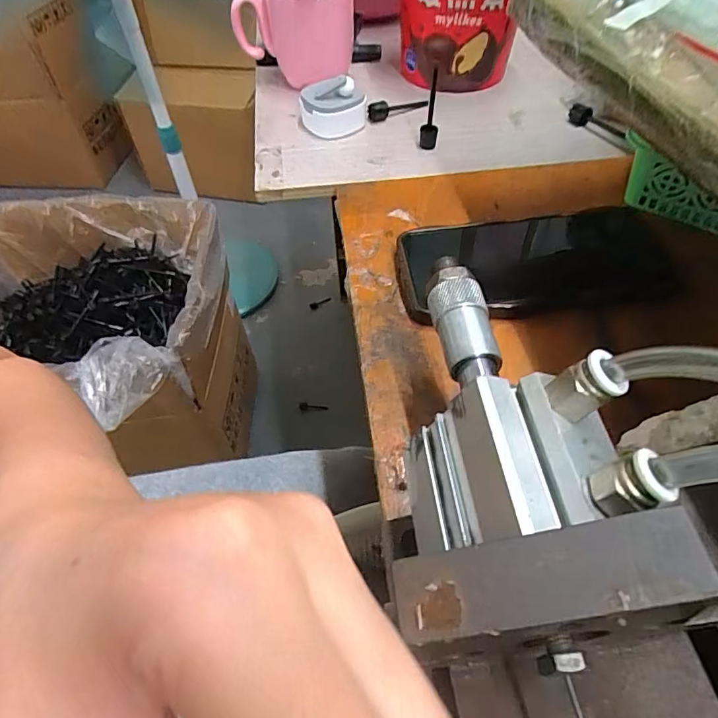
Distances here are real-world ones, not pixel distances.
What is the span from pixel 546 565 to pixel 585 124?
44.4 centimetres

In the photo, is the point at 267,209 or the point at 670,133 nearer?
the point at 670,133

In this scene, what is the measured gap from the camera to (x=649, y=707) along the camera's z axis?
14.6 centimetres

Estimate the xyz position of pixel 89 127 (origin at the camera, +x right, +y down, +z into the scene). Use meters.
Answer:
(-0.819, -0.705, 1.479)

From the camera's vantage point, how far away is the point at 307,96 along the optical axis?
423 mm

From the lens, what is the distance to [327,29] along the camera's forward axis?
44.4 cm

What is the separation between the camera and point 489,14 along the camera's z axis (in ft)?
1.39

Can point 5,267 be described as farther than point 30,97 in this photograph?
No

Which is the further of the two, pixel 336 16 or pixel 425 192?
pixel 336 16

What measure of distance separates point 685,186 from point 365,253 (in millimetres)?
215

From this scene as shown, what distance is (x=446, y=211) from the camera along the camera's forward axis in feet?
1.19

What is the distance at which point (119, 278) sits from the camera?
2.746ft

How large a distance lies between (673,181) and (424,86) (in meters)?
0.27

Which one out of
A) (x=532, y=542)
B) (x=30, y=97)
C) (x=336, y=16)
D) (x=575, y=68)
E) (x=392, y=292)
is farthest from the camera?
(x=30, y=97)

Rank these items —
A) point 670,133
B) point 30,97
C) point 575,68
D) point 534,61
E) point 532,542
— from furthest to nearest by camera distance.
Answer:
point 30,97 → point 534,61 → point 575,68 → point 670,133 → point 532,542

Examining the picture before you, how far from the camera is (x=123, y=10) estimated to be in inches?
31.77

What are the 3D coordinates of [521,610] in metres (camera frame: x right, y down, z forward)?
(0.037, 0.057, 0.111)

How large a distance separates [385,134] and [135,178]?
1451 mm

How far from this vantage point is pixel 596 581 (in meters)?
0.11

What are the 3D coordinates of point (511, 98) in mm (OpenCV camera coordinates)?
(147, -252, 471)

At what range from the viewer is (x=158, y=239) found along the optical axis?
854 millimetres

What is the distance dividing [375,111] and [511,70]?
0.17 meters

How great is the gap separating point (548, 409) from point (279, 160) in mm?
351
